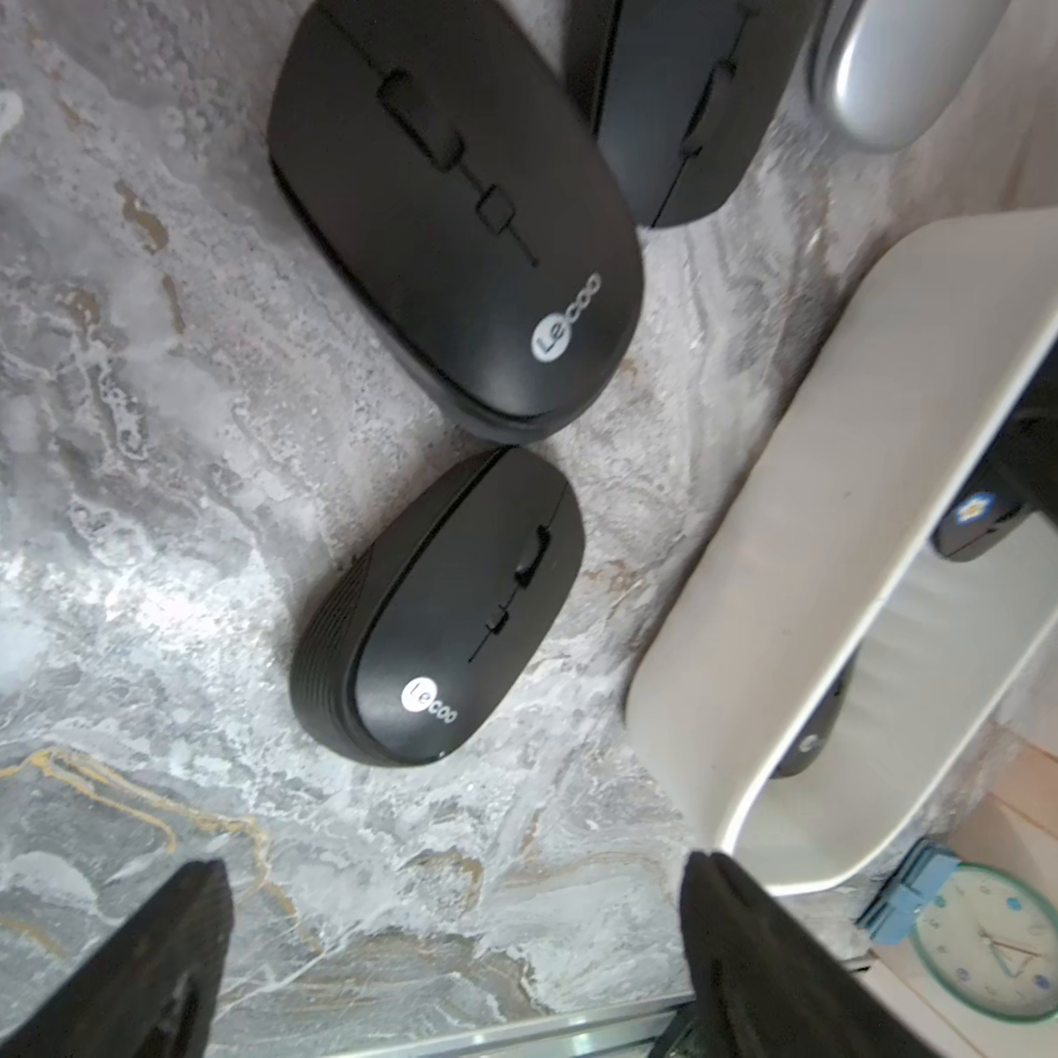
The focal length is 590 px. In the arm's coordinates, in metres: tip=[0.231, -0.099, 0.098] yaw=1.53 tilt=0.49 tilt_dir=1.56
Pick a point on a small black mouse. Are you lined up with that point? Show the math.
Small black mouse: at (426, 629)
Spot straight below the gripper: (332, 654)
Offset right in the picture ≈ 0.022 m
Offset up in the picture ≈ 0.004 m
Picture right, in the arm's axes = (cos(yaw), sin(yaw)) = (cos(1.53), sin(1.53)) = (0.041, 0.999)
Picture up, in the arm's axes = (-sin(yaw), cos(yaw)) = (-0.999, 0.041)
Move = offset right × picture right + offset up × picture up = 0.022 × (0.041, 0.999) + 0.004 × (-0.999, 0.041) = (-0.003, 0.022) m
New position = tip + move = (0.231, -0.099) + (-0.003, 0.022) = (0.228, -0.077) m
Length of the move = √((-0.003)² + 0.022²) = 0.022 m
Lined up (within 0.02 m)? 0.022 ≥ 0.02, so no
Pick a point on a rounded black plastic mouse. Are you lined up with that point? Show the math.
Rounded black plastic mouse: at (696, 68)
Spot straight below the gripper: (332, 654)
Offset right in the picture ≈ 0.089 m
Offset up in the picture ≈ 0.117 m
Picture right, in the arm's axes = (cos(yaw), sin(yaw)) = (cos(1.53), sin(1.53)) = (0.041, 0.999)
Picture up, in the arm's axes = (-sin(yaw), cos(yaw)) = (-0.999, 0.041)
Move = offset right × picture right + offset up × picture up = 0.089 × (0.041, 0.999) + 0.117 × (-0.999, 0.041) = (-0.113, 0.094) m
New position = tip + move = (0.231, -0.099) + (-0.113, 0.094) = (0.118, -0.005) m
Length of the move = √((-0.113)² + 0.094²) = 0.147 m
Lined up (within 0.02 m)? 0.147 ≥ 0.02, so no
